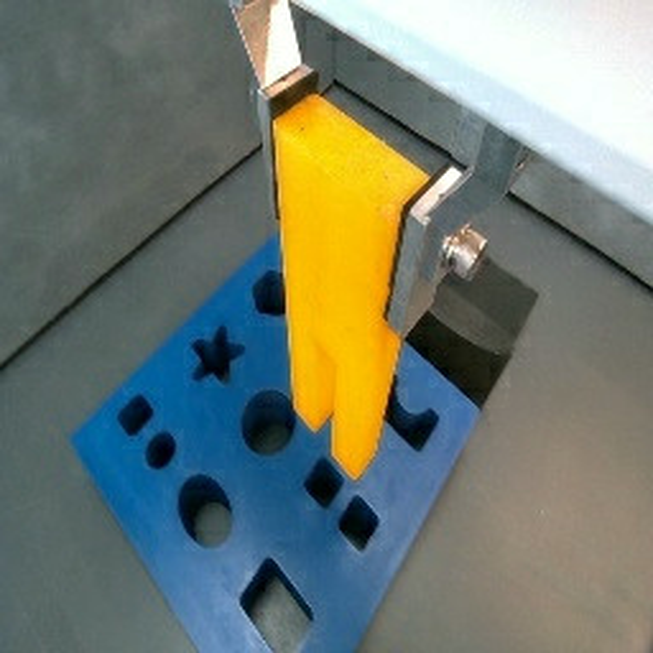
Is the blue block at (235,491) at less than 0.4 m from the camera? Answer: yes
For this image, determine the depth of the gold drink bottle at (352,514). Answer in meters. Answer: no gold drink bottle in view
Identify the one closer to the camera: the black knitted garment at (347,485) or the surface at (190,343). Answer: not found
